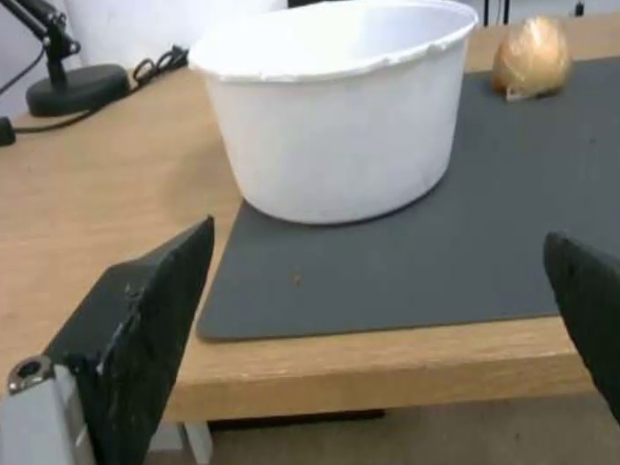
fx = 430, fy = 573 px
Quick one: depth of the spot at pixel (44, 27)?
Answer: around 26.8 in
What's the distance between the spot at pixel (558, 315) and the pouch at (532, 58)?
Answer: around 11.1 in
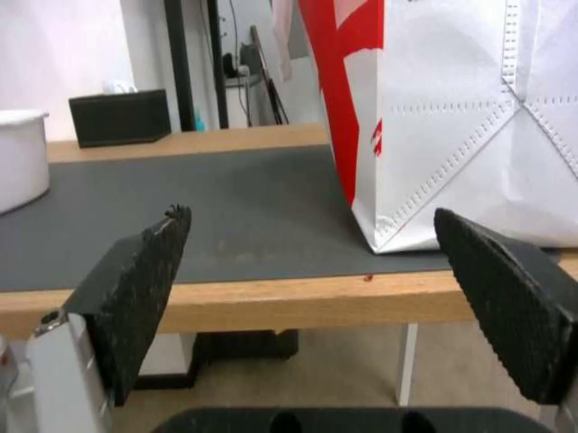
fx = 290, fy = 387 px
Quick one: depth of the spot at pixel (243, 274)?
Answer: around 10.7 in
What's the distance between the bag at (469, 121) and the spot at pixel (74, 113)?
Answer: around 34.4 in
